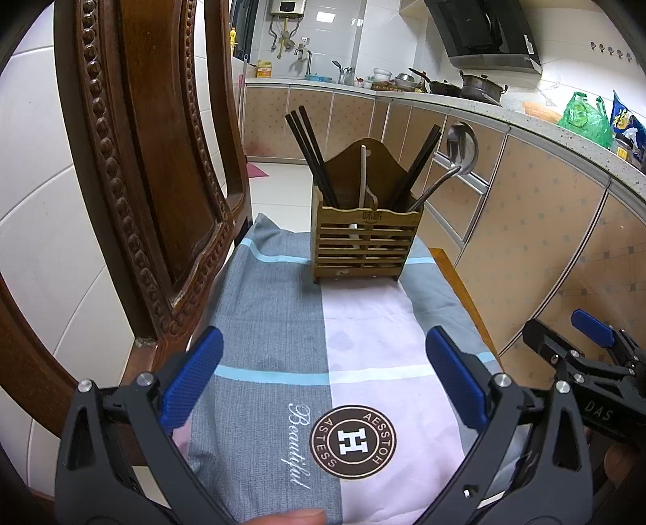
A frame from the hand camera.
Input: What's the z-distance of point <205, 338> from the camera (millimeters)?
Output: It's roughly 96 mm from the lens.
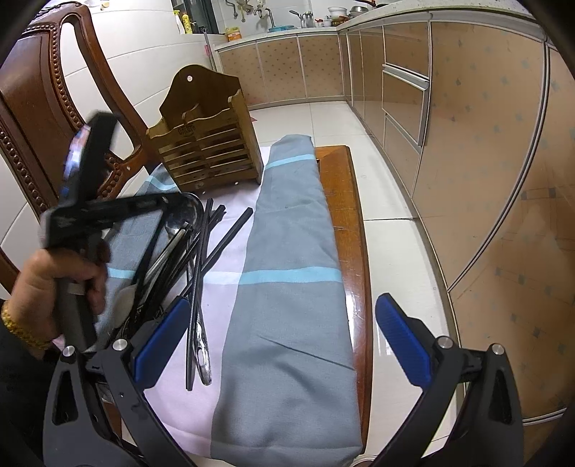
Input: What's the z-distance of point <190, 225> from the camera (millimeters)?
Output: It's roughly 281 mm from the lens.
